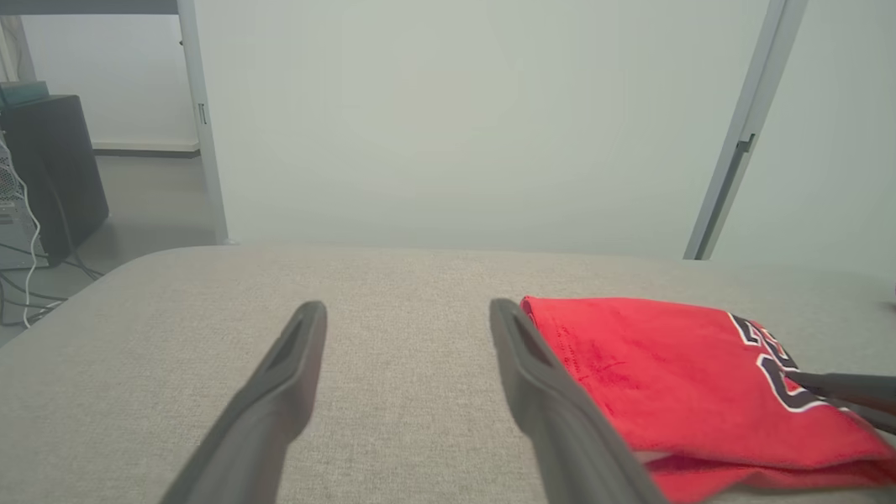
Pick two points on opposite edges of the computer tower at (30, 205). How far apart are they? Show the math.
Real size ~ 45.1 cm
Edges: (5, 108), (46, 266)
Size in the image = sqrt((46 - 5)**2 + (266 - 108)**2) = 163 px
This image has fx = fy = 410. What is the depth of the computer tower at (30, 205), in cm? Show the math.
Depth = focal length * real size / size in the image = 410 * 45.1 / 163 = 113.4 cm
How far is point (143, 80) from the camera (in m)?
2.498
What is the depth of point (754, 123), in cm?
74.4
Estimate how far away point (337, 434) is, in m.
0.249
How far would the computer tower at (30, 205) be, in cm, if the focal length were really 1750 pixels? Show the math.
Depth = focal length * real size / size in the image = 1750 * 45.1 / 163 = 484.2 cm
